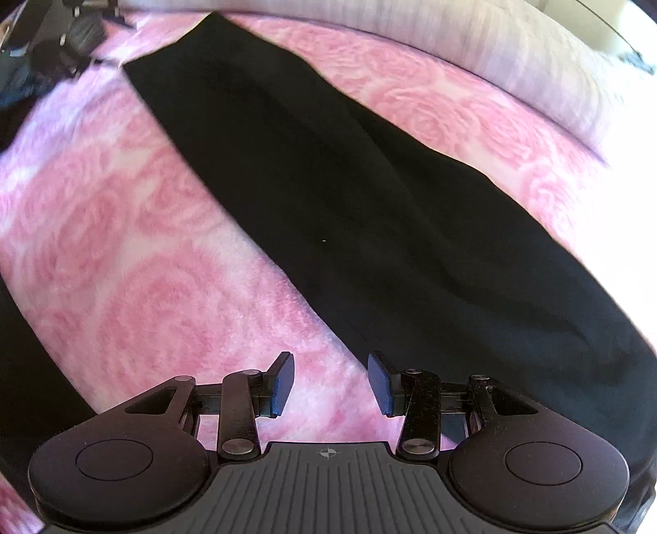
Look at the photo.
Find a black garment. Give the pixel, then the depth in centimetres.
[361, 214], 25.5 centimeters
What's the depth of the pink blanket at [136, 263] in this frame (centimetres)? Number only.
21.9
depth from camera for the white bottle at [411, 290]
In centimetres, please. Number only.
not in view
